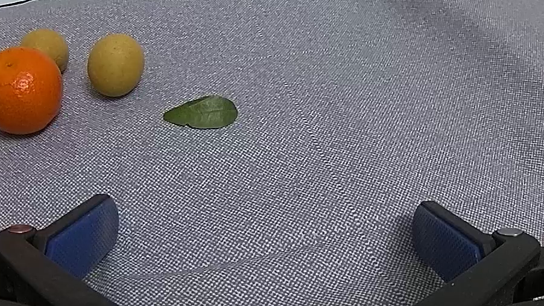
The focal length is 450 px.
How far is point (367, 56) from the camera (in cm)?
23.0
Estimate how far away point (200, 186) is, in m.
0.161
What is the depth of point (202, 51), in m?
0.229
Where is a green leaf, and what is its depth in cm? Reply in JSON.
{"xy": [202, 111], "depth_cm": 19.4}
